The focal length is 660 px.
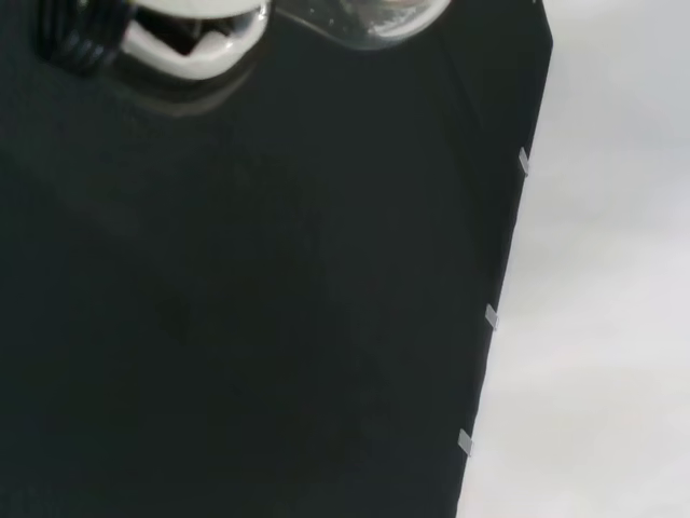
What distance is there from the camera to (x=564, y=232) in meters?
0.91

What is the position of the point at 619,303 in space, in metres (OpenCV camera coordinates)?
(0.331, 0.053, 0.810)

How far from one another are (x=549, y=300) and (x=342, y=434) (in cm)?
41.7

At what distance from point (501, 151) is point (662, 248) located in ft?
0.78

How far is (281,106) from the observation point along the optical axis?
48.1 centimetres

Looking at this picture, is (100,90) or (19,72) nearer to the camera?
(19,72)

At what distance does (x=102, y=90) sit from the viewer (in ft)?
1.15

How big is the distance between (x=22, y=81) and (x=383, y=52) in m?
0.37

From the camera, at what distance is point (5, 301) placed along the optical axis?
30.7 centimetres

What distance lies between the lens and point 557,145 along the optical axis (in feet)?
3.26

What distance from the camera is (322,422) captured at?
53.6 centimetres

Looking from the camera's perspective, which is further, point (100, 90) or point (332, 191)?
point (332, 191)

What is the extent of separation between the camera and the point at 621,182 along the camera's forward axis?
0.90 meters

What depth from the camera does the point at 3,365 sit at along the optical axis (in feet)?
1.00

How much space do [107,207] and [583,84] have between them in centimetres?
86.5

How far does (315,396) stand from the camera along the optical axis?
526 mm

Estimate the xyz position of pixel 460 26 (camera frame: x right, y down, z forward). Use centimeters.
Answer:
(13.1, -27.1, 76.8)

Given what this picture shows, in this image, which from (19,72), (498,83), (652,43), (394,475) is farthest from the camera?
(652,43)

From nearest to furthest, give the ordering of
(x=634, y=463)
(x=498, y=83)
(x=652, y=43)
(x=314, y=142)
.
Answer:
(x=314, y=142) → (x=634, y=463) → (x=498, y=83) → (x=652, y=43)

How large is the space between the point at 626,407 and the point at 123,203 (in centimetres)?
61.1

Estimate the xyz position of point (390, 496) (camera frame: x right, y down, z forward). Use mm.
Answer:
(41, 229, 639)

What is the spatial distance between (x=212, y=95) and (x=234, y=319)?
0.15m

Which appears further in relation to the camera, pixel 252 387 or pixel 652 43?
pixel 652 43
